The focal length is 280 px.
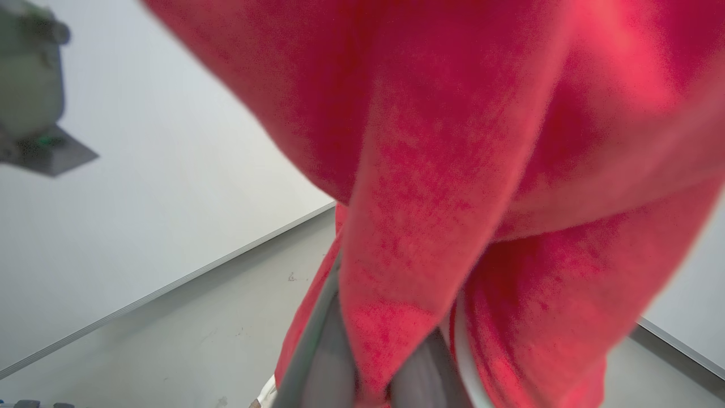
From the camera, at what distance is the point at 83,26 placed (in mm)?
322

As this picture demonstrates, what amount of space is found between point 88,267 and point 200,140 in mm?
255

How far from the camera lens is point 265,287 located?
604mm

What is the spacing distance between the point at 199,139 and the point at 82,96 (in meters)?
0.137

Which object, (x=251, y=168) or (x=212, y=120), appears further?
(x=251, y=168)

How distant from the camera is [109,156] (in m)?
0.351

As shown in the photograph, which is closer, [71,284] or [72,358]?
[71,284]

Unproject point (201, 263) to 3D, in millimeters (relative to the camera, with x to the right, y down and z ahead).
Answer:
(-313, 117, 534)

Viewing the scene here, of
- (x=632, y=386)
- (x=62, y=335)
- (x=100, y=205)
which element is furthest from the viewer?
(x=632, y=386)

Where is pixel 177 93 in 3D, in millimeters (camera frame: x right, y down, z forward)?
(-249, -147, 366)

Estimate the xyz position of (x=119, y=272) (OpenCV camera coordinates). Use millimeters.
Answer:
(-394, 113, 436)

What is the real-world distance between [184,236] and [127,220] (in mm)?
93

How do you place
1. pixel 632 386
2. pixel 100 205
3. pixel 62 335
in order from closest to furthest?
pixel 100 205
pixel 62 335
pixel 632 386

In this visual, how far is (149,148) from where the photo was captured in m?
0.378

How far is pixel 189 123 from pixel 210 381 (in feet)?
1.381

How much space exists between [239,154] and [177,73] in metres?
0.149

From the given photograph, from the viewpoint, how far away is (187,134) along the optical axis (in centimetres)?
40.1

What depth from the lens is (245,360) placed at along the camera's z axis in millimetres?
487

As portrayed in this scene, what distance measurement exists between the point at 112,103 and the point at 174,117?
0.226 feet

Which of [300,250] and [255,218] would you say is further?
[300,250]

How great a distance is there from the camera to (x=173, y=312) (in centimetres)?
54.7

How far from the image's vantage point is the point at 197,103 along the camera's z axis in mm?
389

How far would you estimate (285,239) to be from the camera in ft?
2.336
